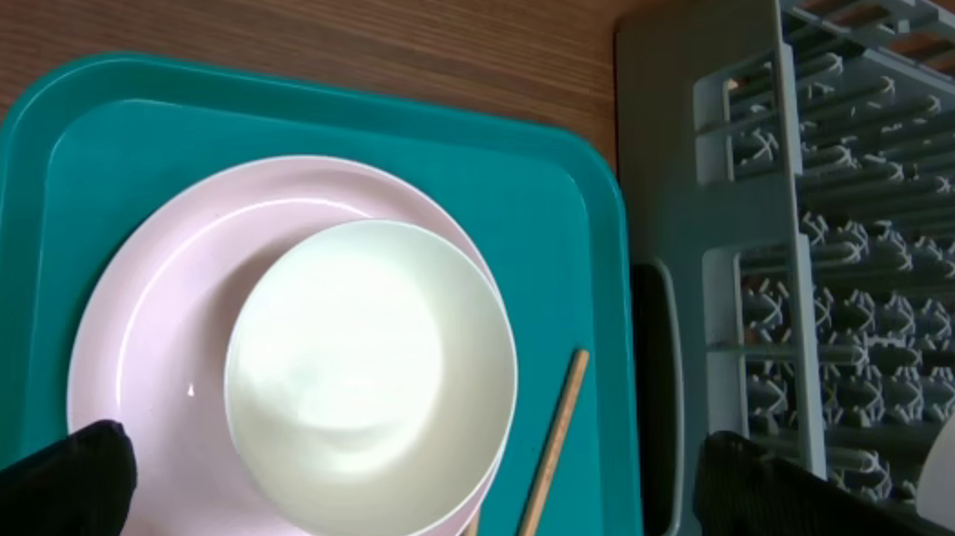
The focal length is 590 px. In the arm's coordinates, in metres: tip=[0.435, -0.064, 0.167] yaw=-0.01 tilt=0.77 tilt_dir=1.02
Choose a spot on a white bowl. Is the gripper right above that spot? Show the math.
White bowl: pixel (371, 360)
Where the gripper would land: (239, 393)
Error right in the picture ~ 0.061 m
Error up in the picture ~ 0.013 m
Picture right, in the arm's axes = (cos(yaw), sin(yaw)) = (cos(-0.01), sin(-0.01)) = (1.000, -0.010)
Picture up, in the arm's axes = (-sin(yaw), cos(yaw)) = (0.010, 1.000)
Move = error right * picture right + error up * picture up = 0.061 * (1.000, -0.010) + 0.013 * (0.010, 1.000) = (0.061, 0.012) m
Target = tip + move = (0.435, -0.064) + (0.061, 0.012) = (0.496, -0.052) m
Distance to move = sqrt(0.061**2 + 0.012**2) = 0.062 m
Lined up (within 0.02 m)? 0.062 >= 0.02, so no
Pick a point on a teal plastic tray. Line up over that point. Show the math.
Teal plastic tray: pixel (130, 124)
Where the gripper would land: (239, 393)
Error right in the picture ~ -0.047 m
Error up in the picture ~ 0.108 m
Picture right, in the arm's axes = (cos(yaw), sin(yaw)) = (cos(-0.01), sin(-0.01)) = (1.000, -0.010)
Picture up, in the arm's axes = (-sin(yaw), cos(yaw)) = (0.010, 1.000)
Move = error right * picture right + error up * picture up = -0.047 * (1.000, -0.010) + 0.108 * (0.010, 1.000) = (-0.046, 0.108) m
Target = tip + move = (0.435, -0.064) + (-0.046, 0.108) = (0.389, 0.044) m
Distance to move = sqrt((-0.046)**2 + 0.108**2) = 0.117 m
Lined up already (within 0.02 m)? 0.117 >= 0.02, so no
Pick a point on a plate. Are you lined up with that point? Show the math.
Plate: pixel (190, 262)
Where the gripper would land: (239, 393)
Error right in the picture ~ -0.021 m
Error up in the picture ~ 0.051 m
Picture right, in the arm's axes = (cos(yaw), sin(yaw)) = (cos(-0.01), sin(-0.01)) = (1.000, -0.010)
Picture up, in the arm's axes = (-sin(yaw), cos(yaw)) = (0.010, 1.000)
Move = error right * picture right + error up * picture up = -0.021 * (1.000, -0.010) + 0.051 * (0.010, 1.000) = (-0.020, 0.051) m
Target = tip + move = (0.435, -0.064) + (-0.020, 0.051) = (0.415, -0.013) m
Distance to move = sqrt((-0.020)**2 + 0.051**2) = 0.055 m
Lined up (within 0.02 m)? 0.055 >= 0.02, so no
